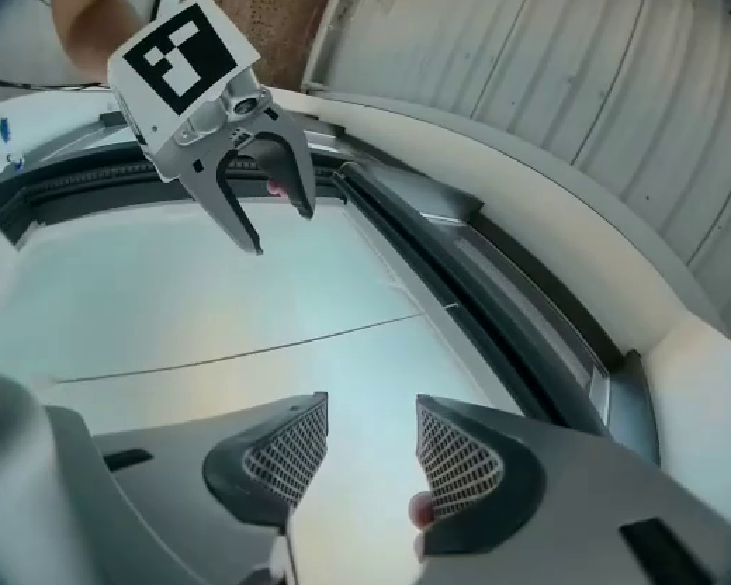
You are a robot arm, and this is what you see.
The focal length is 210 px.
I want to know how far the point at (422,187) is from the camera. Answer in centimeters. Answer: About 67.3 cm
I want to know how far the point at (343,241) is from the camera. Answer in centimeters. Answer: About 42.1 cm
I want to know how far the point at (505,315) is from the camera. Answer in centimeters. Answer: About 23.0 cm
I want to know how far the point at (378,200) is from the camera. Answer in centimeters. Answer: About 38.5 cm
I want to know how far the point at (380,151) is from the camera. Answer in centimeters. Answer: About 149.6 cm
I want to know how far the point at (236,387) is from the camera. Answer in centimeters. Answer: About 17.7 cm
